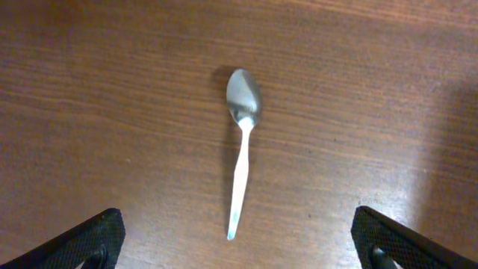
how far do the fingers have to go forward to get to the spoon
A. 3.7 inches B. 1.8 inches
A
which direction should the robot hand go, and how much, to face the spoon straight on
Give it in inches.
0.2 inches right, then 0.7 inches up.
